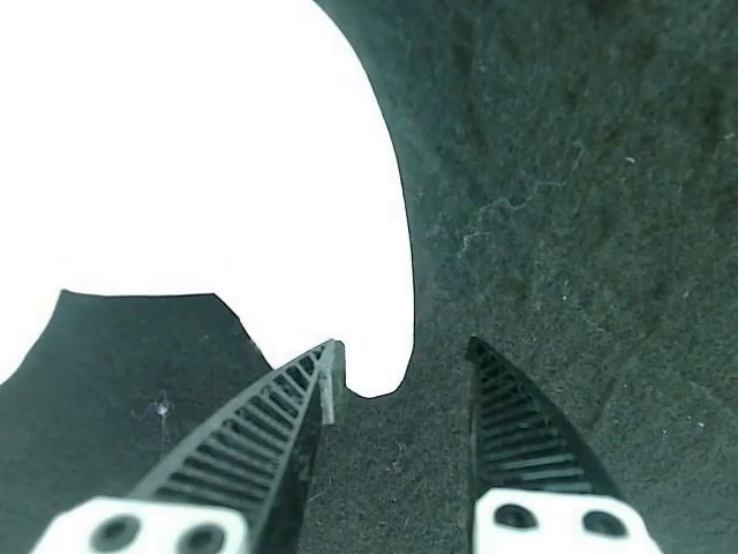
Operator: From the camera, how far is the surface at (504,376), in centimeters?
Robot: Close to 11.3 centimeters.
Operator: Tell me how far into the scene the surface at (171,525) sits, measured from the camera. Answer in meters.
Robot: About 0.075 meters.
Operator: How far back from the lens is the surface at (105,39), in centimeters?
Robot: 13.0 centimeters, roughly.
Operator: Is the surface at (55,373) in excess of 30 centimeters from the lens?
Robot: no
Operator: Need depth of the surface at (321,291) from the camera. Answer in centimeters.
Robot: It's about 14.2 centimeters away.
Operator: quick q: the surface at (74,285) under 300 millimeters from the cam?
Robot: yes
